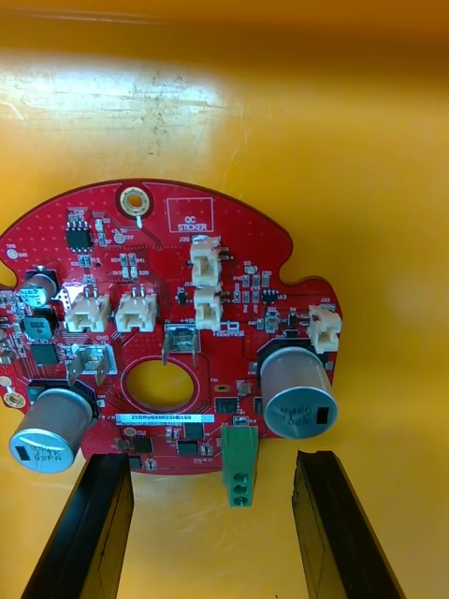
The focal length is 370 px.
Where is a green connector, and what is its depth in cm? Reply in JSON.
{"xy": [239, 463], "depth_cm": 9.9}
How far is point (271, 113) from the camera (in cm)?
8.0
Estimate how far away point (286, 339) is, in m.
0.090
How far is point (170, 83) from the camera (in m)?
0.079
